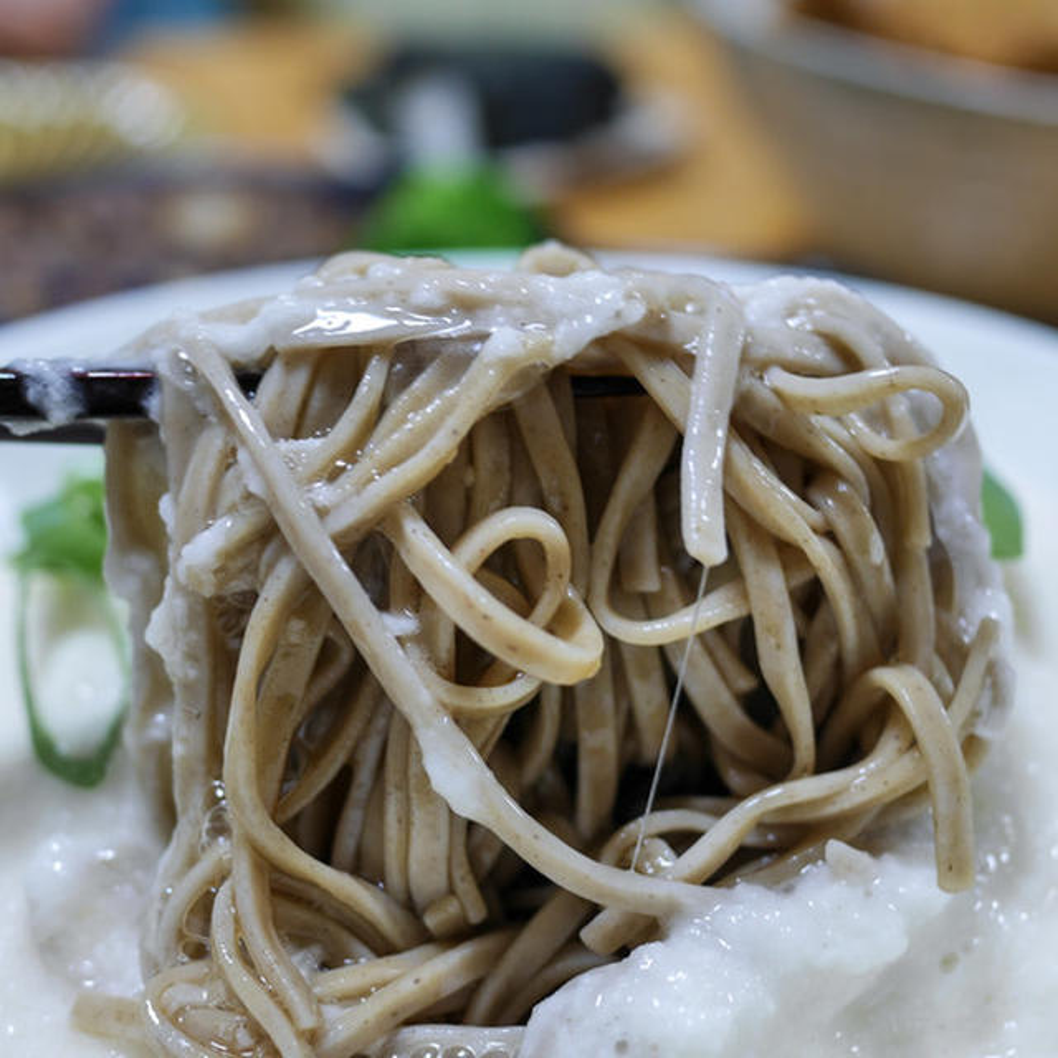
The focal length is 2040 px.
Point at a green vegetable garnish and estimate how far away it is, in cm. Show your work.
Location: (70, 584)
Edges: (63, 485), (73, 782)
Apparent size = sqrt((73 - 63)^2 + (782 - 485)^2) = 297 px
True size ≈ 2.4 cm
Depth = focal length * true size / apparent size = 2040 * 2.4 / 297 = 16.5 cm
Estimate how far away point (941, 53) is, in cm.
20.3
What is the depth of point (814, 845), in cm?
13.8
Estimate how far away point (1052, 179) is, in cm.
19.2
